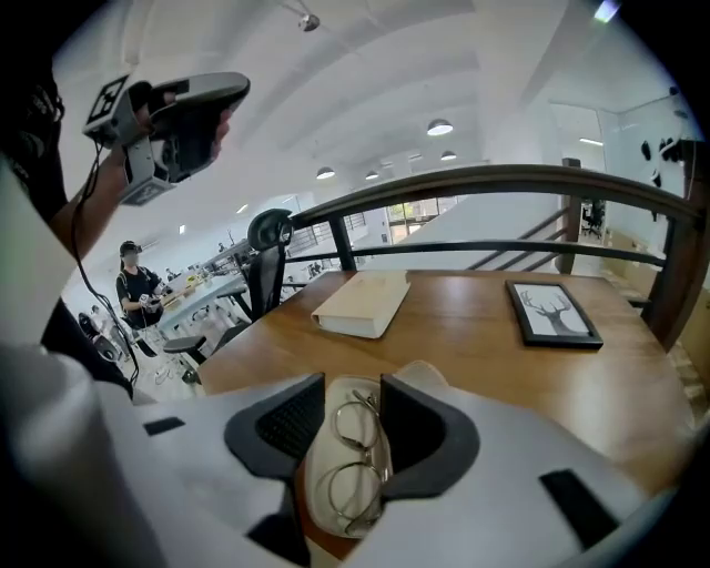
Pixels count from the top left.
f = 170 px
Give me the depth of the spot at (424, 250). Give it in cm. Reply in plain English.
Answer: Roughly 56 centimetres.
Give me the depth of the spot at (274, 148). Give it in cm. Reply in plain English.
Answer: Roughly 362 centimetres.
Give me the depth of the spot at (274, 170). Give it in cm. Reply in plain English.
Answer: Roughly 426 centimetres.
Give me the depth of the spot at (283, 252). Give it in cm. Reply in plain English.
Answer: Roughly 68 centimetres.
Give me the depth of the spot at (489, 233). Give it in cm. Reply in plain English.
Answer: Roughly 144 centimetres.
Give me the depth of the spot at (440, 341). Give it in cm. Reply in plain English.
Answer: Roughly 25 centimetres.
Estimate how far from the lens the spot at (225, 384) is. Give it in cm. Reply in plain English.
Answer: Around 26 centimetres.
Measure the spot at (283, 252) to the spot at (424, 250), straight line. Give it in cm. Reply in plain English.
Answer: The distance is about 57 centimetres.
